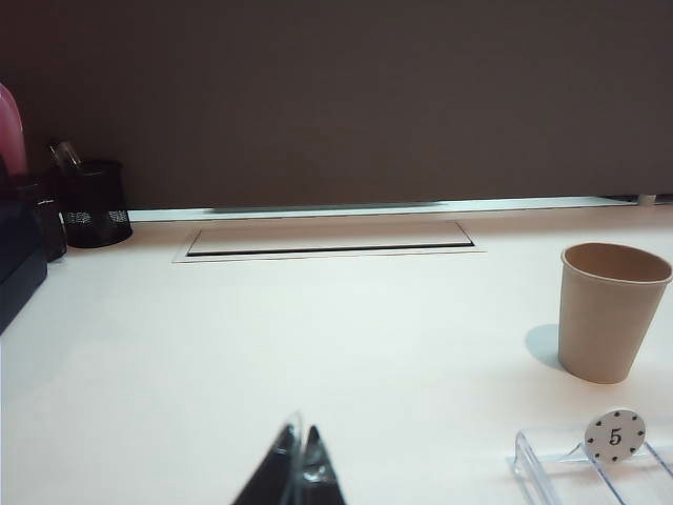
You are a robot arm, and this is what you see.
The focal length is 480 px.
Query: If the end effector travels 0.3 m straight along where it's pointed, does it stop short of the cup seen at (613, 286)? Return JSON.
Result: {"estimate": false}
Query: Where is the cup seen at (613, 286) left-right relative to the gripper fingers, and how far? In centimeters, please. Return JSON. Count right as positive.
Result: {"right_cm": 18.7}
